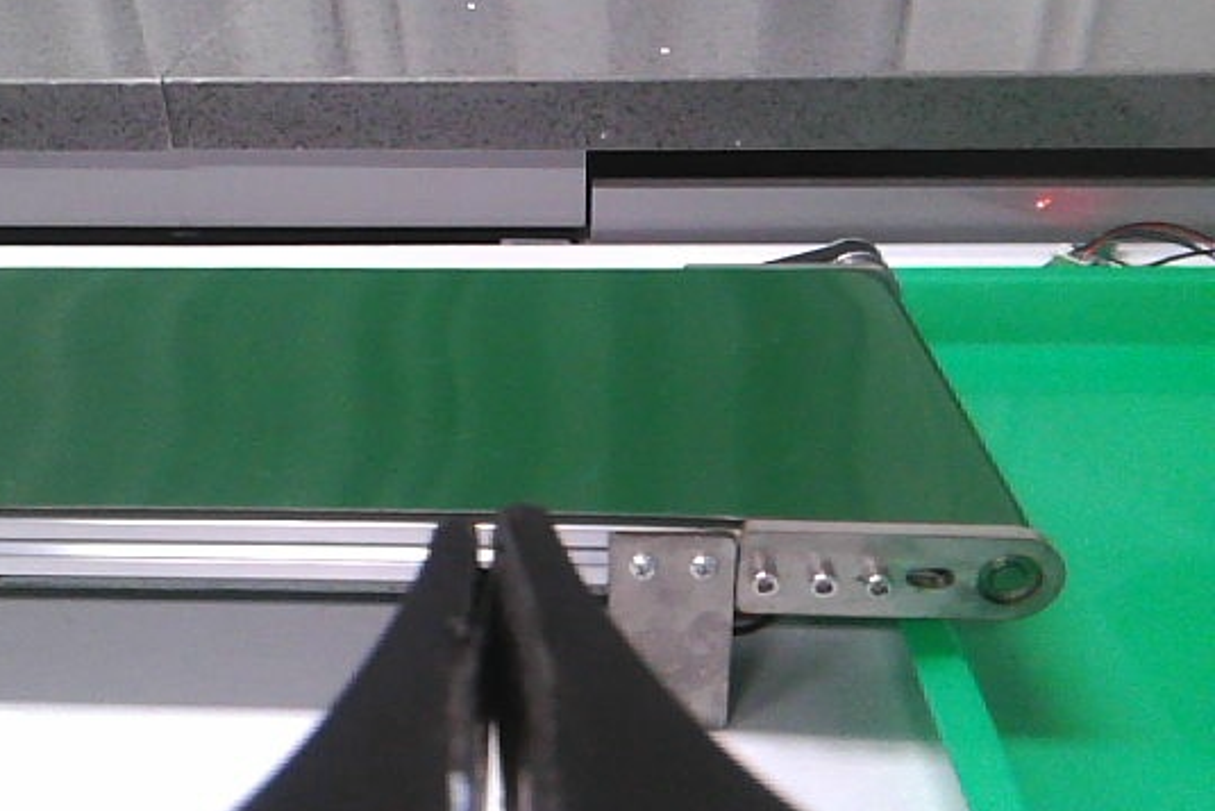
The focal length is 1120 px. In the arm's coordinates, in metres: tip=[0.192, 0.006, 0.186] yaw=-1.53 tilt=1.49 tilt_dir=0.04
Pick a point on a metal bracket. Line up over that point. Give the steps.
Metal bracket: at (673, 580)
Spot straight below the gripper: below the image
Error right in the image ≈ 0.046 m
Error up in the image ≈ 0.145 m
Image right, in the arm's axes = (cos(yaw), sin(yaw)) = (cos(-1.53), sin(-1.53)) = (0.041, -0.999)
Image up, in the arm's axes = (-sin(yaw), cos(yaw)) = (0.999, 0.041)
Move = error right · image right + error up · image up = 0.046 · (0.041, -0.999) + 0.145 · (0.999, 0.041) = (0.147, -0.040) m
Goal = tip + move = (0.192, 0.006) + (0.147, -0.040) = (0.339, -0.034) m
Distance to move = √(0.147² + (-0.040)²) = 0.152 m
Lined up before the move (within 0.02 m)? 0.152 ≥ 0.02, so no
